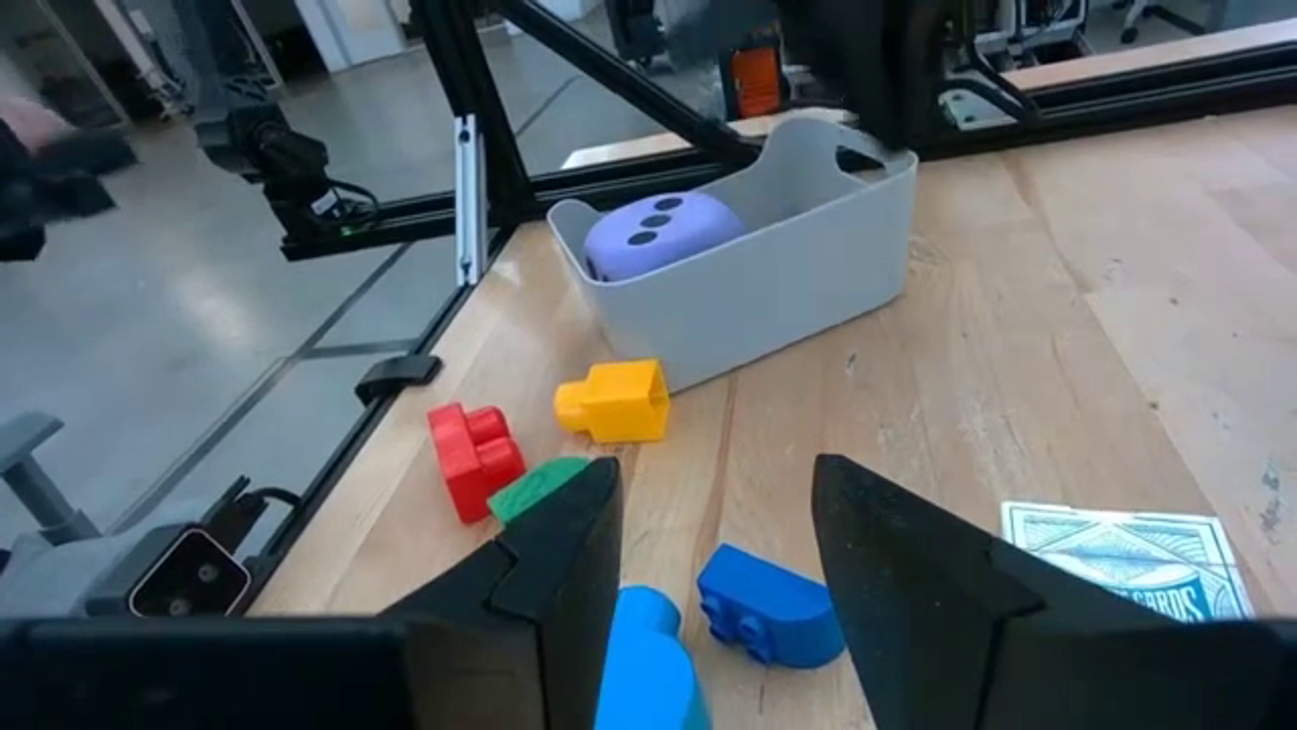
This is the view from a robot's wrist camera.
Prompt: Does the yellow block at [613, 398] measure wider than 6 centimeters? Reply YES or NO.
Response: NO

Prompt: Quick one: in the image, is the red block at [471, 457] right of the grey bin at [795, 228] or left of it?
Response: left

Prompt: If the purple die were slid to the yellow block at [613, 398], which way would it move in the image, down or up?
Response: down

